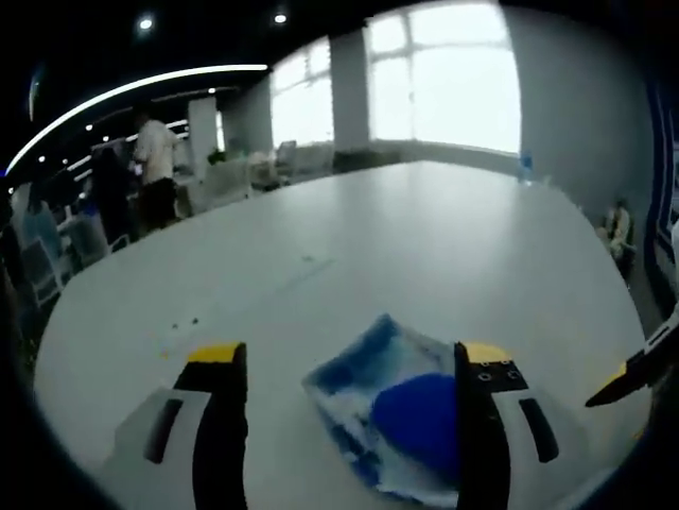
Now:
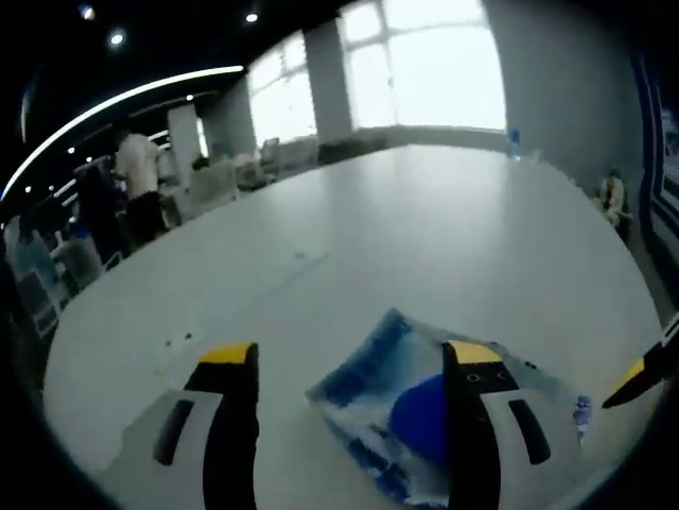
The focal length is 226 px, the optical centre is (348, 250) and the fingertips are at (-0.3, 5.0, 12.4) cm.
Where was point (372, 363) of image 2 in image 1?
[362, 359]
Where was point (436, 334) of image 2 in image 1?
[421, 339]
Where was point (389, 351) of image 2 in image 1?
[378, 350]
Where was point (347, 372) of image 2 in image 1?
[339, 364]
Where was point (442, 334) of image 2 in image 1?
[427, 340]
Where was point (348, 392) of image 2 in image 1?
[337, 382]
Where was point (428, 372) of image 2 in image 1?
[412, 372]
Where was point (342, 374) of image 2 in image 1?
[334, 366]
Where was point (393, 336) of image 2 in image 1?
[383, 338]
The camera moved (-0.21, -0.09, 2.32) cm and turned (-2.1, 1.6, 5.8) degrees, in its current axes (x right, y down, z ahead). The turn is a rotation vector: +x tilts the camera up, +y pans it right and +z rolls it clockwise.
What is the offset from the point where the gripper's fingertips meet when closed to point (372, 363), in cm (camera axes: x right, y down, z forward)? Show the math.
In image 1: (362, 359)
Lens distortion: small
Without the rotation = (362, 359) rotated by (2.1, -1.6, -5.8) degrees = (366, 347)
Disparity in y = 347 - 363 = -16 px
Pixels from centre = 347 - 250 = 97 px
Depth = (focal length · move down - pixels from centre · move ahead) / disparity = (226 · (-0.09) - 97 · 2.32) / (-16) = (-20.34 - 225.04) / (-16) = -245.38 / (-16) = 15.3 cm
Right of the camera ≈ 1.8 cm
Down from the camera ≈ 8.5 cm
From the fingertips = (right, down, depth) - fingertips = (1.8, 8.5, 15.3) - (-0.3, 5.0, 12.4) = (2.1, 3.5, 2.9) cm
Is that point where the fingertips would close? no
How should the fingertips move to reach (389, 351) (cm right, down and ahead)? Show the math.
In image 1: (378, 350)
Lens distortion: small
Without the rotation = (378, 350) rotated by (2.1, -1.6, -5.8) degrees = (381, 337)
Disparity in y = 337 - 351 = -14 px
Pixels from centre = 337 - 250 = 87 px
Depth = (focal length · move down - pixels from centre · move ahead) / disparity = (226 · (-0.09) - 87 · 2.32) / (-14) = (-20.34 - 201.84) / (-14) = -222.18 / (-14) = 15.9 cm
Right of the camera ≈ 3.2 cm
Down from the camera ≈ 7.8 cm
From the fingertips = (right, down, depth) - fingertips = (3.2, 7.8, 15.9) - (-0.3, 5.0, 12.4) = (3.5, 2.8, 3.5) cm
Is that point where the fingertips would close? no
